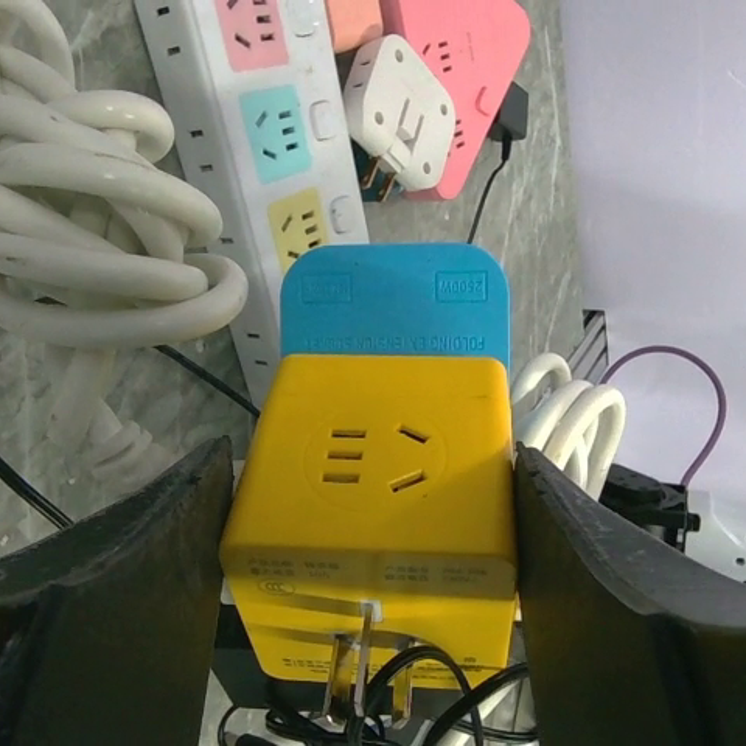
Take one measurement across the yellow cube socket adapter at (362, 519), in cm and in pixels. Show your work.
Actual span ≈ 5.4 cm
Edges: (231, 517), (514, 522)
Apparent span = sqrt((514 - 231)^2 + (522 - 517)^2) = 283 px
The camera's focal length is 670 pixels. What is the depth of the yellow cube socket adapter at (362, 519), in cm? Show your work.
Distance = focal length * actual span / apparent span = 670 * 5.4 / 283 = 12.8 cm
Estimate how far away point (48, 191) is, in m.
0.139
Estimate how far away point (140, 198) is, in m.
0.139
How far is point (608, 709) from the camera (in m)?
0.080
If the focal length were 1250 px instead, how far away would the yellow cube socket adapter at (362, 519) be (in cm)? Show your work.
Distance = focal length * actual span / apparent span = 1250 * 5.4 / 283 = 23.9 cm
